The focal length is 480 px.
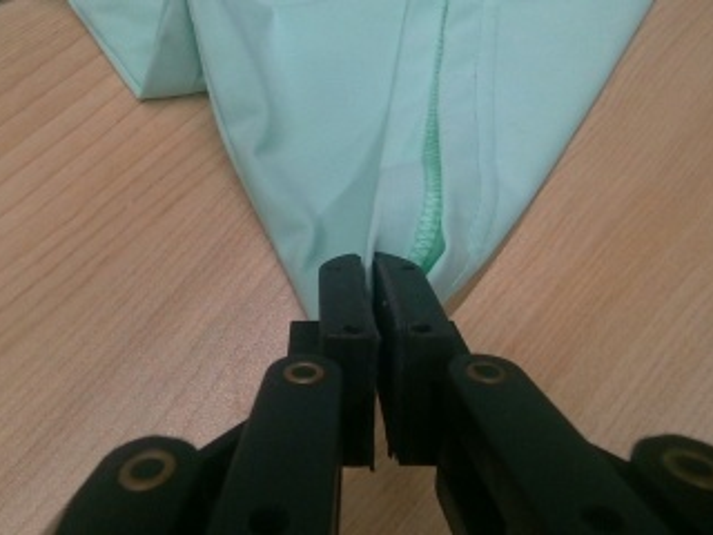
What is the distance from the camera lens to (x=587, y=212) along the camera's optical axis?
0.144 metres

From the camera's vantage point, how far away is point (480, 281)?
0.128 meters

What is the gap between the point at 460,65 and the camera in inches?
5.81

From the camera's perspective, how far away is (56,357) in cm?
11.8

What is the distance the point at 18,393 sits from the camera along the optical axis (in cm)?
11.4

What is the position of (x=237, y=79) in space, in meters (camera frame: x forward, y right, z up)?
(0.140, -0.035, 0.056)

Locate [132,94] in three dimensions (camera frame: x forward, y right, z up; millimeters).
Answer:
(152, -73, 57)

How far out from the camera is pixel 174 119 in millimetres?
149

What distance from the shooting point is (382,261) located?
100 mm

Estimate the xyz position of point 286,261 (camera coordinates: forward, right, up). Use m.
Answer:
(0.123, -0.018, 0.001)

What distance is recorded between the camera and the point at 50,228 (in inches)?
5.19

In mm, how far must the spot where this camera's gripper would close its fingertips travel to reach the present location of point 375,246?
13

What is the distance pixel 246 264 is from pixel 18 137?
0.087m

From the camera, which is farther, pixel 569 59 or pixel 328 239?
pixel 569 59

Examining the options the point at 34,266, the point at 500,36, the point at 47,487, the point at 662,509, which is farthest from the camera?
the point at 500,36

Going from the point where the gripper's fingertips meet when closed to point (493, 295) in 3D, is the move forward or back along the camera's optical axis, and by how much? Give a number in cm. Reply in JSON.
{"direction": "forward", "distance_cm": 1.9}

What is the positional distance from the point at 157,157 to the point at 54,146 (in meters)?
0.034

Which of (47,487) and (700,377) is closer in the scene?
(47,487)

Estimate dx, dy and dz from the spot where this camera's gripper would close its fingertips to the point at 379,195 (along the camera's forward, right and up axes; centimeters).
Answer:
(1.2, 0.5, 2.5)

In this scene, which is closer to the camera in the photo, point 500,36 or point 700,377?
point 700,377

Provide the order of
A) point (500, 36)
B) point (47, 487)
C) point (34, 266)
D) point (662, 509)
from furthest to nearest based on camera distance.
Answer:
point (500, 36)
point (34, 266)
point (47, 487)
point (662, 509)

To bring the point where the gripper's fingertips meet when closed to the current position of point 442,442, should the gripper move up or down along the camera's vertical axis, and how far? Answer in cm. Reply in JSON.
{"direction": "down", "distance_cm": 2.1}

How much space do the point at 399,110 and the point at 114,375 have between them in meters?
0.105

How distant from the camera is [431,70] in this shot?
0.145 m

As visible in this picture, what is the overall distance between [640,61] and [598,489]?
0.537 ft

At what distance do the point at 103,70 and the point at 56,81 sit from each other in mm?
16

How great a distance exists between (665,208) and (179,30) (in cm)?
15.5
